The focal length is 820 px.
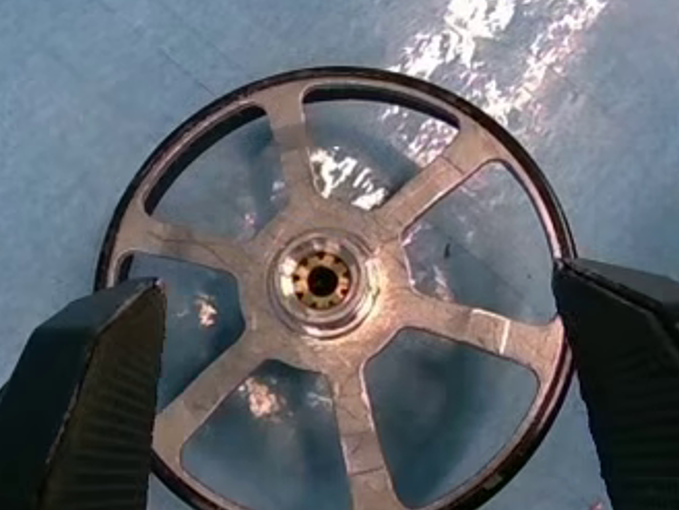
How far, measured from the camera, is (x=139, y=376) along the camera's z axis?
3.88 inches

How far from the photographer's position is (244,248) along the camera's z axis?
13.2cm

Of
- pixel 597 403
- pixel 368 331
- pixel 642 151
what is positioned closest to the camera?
pixel 597 403

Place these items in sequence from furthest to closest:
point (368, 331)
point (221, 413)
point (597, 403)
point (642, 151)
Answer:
1. point (642, 151)
2. point (221, 413)
3. point (368, 331)
4. point (597, 403)

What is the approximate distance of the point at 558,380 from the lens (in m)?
0.127

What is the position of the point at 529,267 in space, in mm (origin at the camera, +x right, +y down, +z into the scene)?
(37, 2, 165)

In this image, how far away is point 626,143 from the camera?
172mm

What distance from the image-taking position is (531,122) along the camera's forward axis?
0.169 m

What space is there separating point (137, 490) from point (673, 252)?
123mm

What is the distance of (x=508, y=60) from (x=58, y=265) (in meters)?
0.099

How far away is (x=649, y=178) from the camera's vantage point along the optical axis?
0.565 ft

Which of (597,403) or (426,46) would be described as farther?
(426,46)

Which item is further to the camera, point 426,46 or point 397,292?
point 426,46

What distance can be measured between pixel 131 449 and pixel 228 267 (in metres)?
0.046

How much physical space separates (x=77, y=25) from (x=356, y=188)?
0.064 m

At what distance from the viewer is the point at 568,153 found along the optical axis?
6.68 inches

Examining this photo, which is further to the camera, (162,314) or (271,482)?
(271,482)

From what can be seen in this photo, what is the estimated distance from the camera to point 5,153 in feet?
0.489

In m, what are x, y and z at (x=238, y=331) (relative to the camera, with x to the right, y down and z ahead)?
(-0.019, 0.014, 0.154)

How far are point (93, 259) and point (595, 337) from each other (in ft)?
0.302

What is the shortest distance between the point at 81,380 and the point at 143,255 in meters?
0.065

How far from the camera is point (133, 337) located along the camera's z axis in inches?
3.69

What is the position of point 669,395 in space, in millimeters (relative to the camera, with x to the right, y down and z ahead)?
(31, 13, 79)
